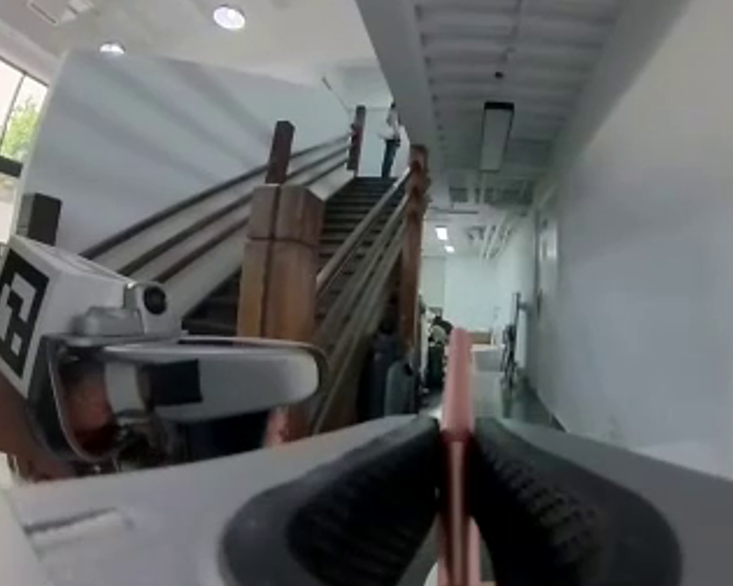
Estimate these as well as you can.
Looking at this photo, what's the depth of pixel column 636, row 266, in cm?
approximately 130.3 cm
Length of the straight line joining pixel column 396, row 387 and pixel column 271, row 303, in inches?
approximately 65.5 in
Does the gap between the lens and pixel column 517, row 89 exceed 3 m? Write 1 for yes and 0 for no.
0
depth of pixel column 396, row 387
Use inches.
approximately 96.6 in
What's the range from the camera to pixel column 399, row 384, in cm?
approximately 246.9 cm
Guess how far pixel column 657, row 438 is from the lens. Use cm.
approximately 103.9 cm
